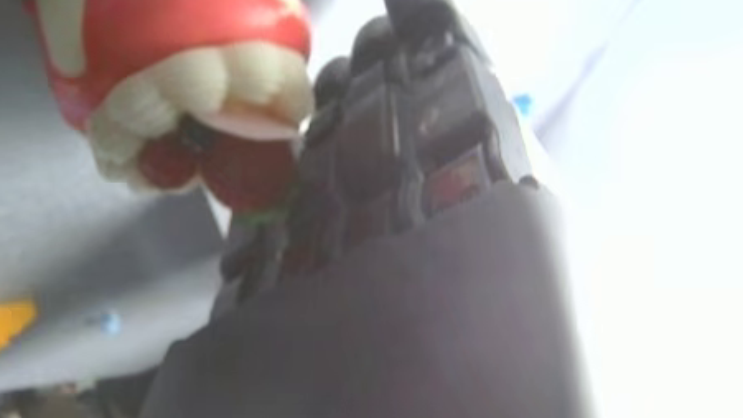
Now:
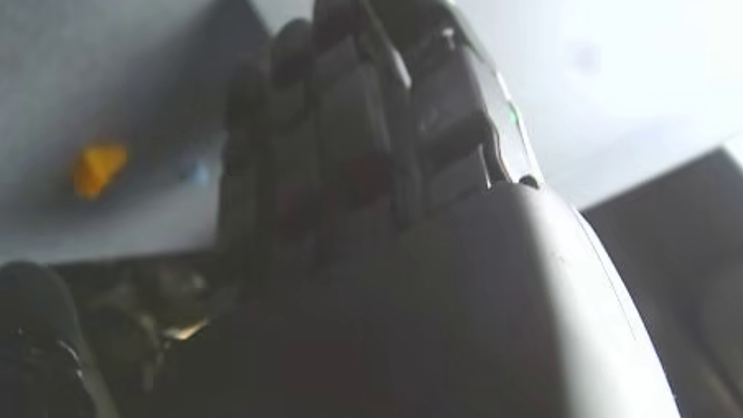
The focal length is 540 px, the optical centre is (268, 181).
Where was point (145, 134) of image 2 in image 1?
[61, 292]
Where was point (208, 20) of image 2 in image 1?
[157, 204]
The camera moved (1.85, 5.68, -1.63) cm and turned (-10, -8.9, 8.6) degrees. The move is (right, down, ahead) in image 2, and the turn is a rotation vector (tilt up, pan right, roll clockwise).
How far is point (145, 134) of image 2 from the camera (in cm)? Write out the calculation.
In image 1: (61, 292)
Lens distortion: small
Without the rotation = (61, 292) rotated by (10, 8.9, -8.6) degrees = (167, 215)
Shift in y = 215 - 134 = 81 px
Pixels from centre = 215 - 181 = 34 px
Depth = (focal length * move down - pixels from centre * move ahead) / shift = (540 * 5.68 - 34 * (-1.63)) / 81 = (3067.2 - (-55.42)) / 81 = 3122.62 / 81 = 38.6 cm
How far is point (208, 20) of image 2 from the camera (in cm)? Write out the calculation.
In image 1: (157, 204)
Lens distortion: small
Without the rotation = (157, 204) rotated by (10, 8.9, -8.6) degrees = (239, 120)
Shift in y = 120 - 20 = 100 px
Pixels from centre = 120 - 181 = -61 px
Depth = (focal length * move down - pixels from centre * move ahead) / shift = (540 * 5.68 - (-61) * (-1.63)) / 100 = (3067.2 - 99.43) / 100 = 2967.77 / 100 = 29.7 cm
